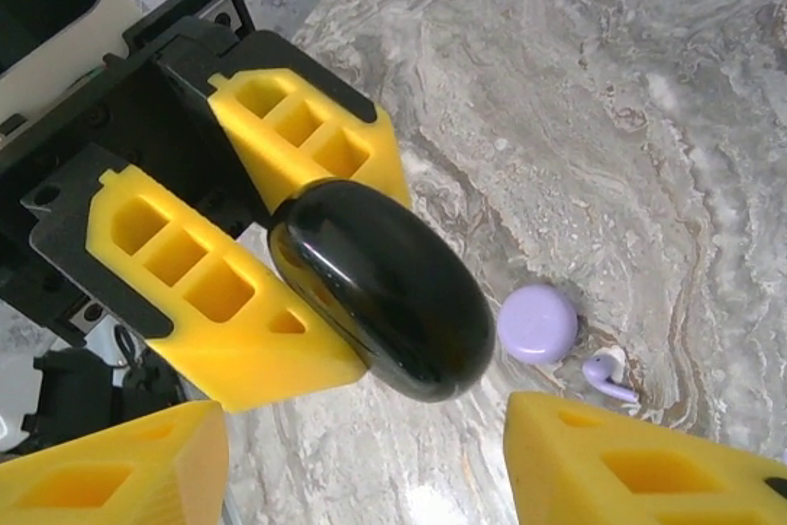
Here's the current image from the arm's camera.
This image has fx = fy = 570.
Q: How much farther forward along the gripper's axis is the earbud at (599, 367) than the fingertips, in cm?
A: 18.1
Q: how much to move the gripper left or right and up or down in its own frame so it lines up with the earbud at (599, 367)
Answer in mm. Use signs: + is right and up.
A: (136, -147)
